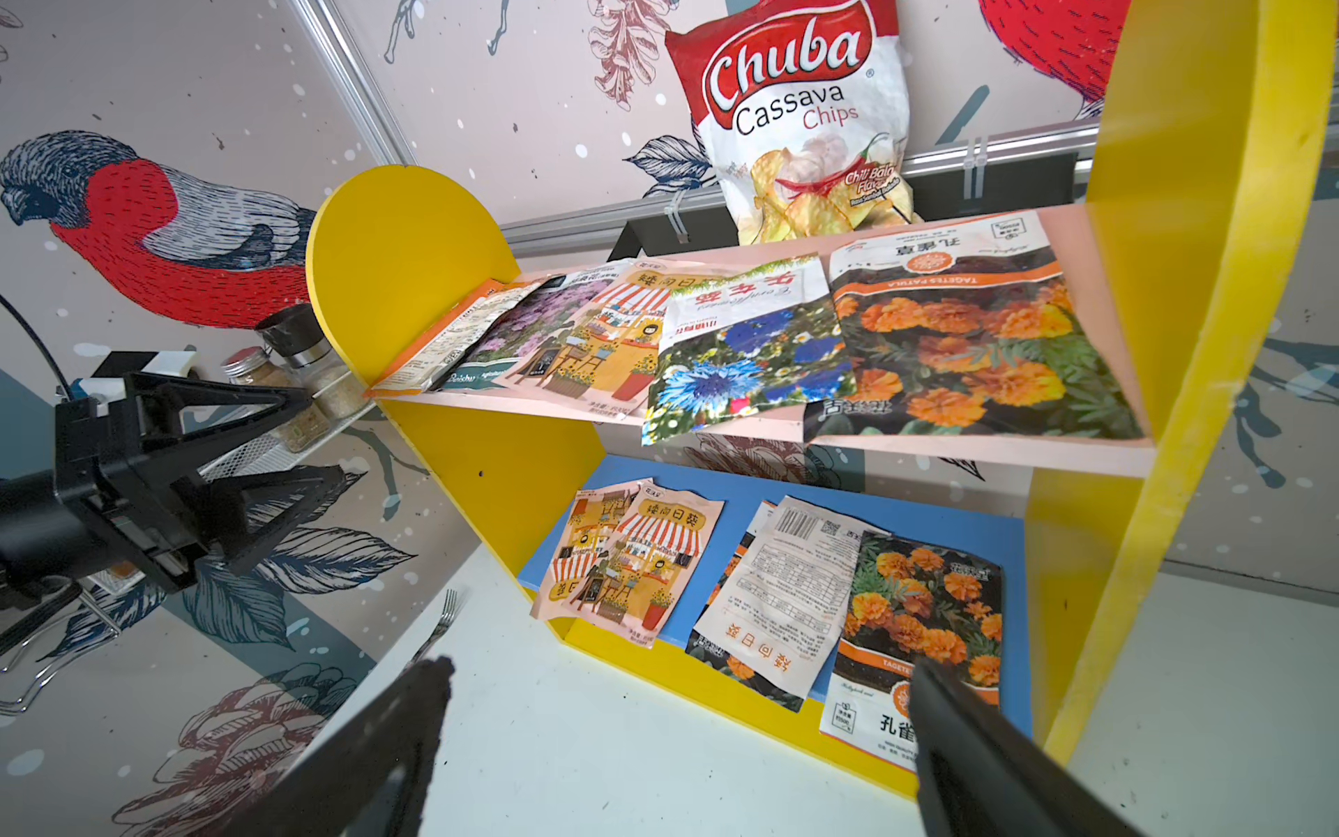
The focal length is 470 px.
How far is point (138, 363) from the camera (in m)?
0.302
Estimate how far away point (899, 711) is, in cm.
34.2
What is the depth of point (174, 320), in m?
0.546
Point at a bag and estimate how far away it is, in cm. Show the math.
Pixel: (792, 79)
Edges: (695, 131), (908, 102)
Size in pixels = sqrt((908 - 695)**2 + (131 - 102)**2) = 215 px
Real size ~ 16.8 cm
Distance from the camera = focal length * real size / size in pixels = 470 * 16.8 / 215 = 36.7 cm
